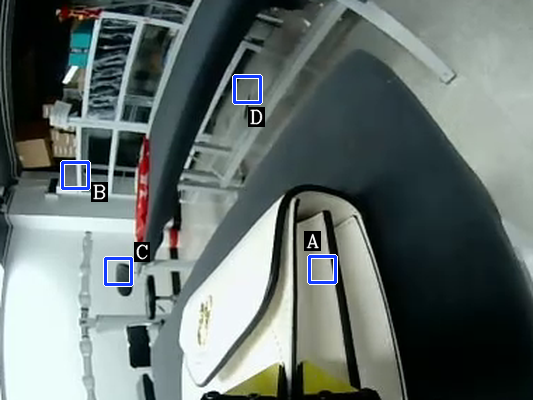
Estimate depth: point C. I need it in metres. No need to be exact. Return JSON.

{"answer_m": 1.9}

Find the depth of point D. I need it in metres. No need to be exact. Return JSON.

{"answer_m": 2.5}

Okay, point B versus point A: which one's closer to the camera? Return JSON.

{"answer": "point A"}

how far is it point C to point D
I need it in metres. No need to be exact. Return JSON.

{"answer_m": 1.8}

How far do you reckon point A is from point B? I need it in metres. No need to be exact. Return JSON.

{"answer_m": 4.2}

